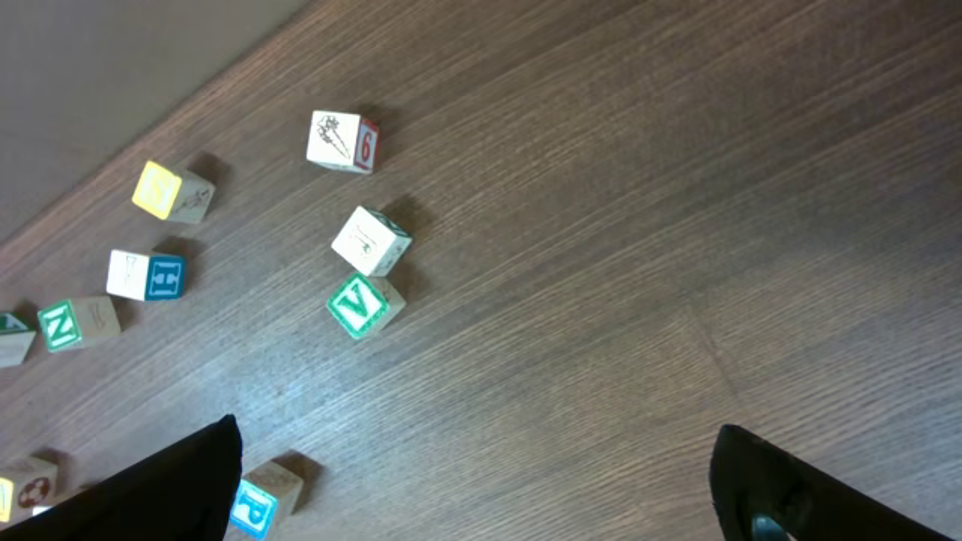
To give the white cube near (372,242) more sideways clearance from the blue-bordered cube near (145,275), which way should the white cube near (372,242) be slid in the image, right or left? right
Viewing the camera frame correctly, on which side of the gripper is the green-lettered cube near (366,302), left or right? left
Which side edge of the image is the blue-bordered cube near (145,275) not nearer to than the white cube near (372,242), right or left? right
